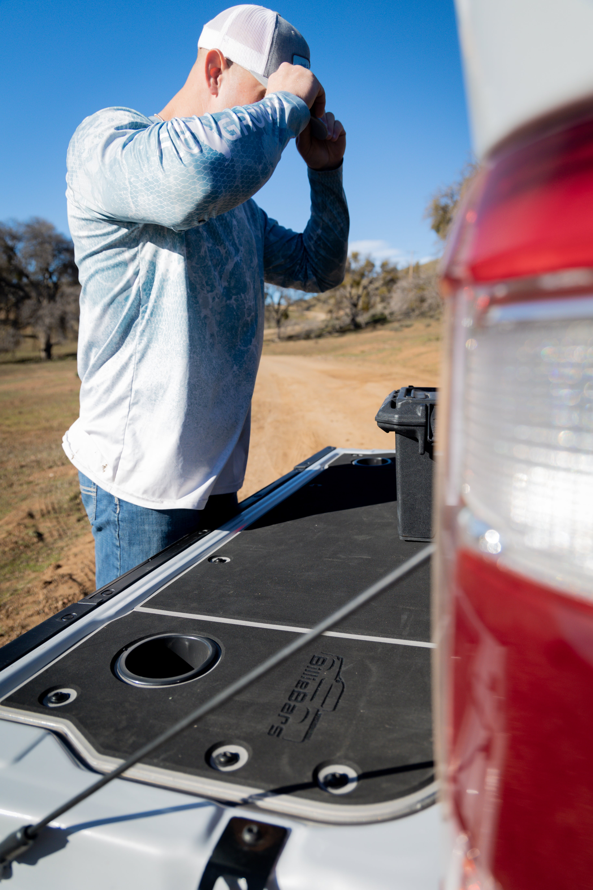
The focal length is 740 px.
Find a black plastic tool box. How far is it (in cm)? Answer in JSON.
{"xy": [412, 456], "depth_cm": 118.4}
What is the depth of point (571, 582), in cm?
46.4
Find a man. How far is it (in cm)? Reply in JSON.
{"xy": [188, 277], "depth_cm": 111.6}
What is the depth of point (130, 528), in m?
1.196
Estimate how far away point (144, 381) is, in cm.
114.2
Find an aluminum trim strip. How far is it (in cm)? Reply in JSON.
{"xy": [278, 627], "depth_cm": 90.5}
